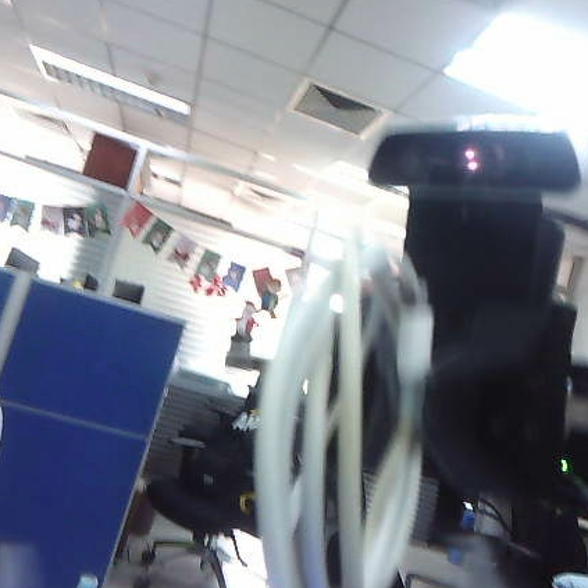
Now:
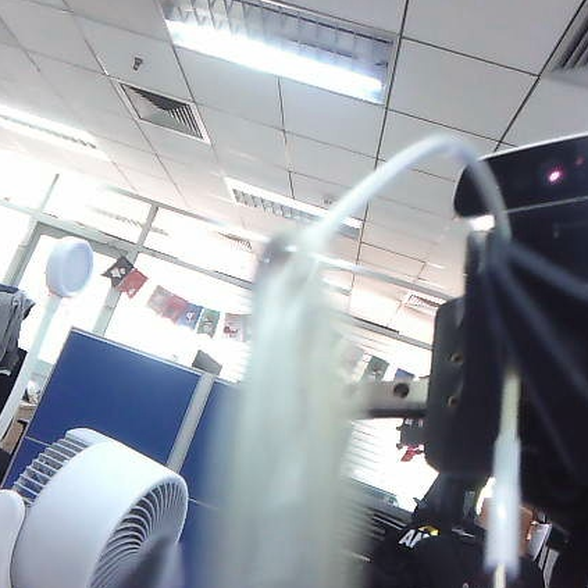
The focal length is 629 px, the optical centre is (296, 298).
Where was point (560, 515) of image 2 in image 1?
moved
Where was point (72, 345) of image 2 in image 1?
out of view
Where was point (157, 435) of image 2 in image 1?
out of view
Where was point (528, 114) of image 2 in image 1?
[358, 0]
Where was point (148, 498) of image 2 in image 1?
out of view
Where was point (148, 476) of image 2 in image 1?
out of view
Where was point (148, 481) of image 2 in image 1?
out of view
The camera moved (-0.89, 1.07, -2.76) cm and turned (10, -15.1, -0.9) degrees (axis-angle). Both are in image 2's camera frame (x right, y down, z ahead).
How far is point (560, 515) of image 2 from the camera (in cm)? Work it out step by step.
Match in image 1: it moved, so can't triangulate
Estimated depth ≈ 21.1 cm
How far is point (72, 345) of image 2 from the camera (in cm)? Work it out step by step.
Match in image 1: out of view, so can't triangulate
Estimated depth ≈ 248.7 cm
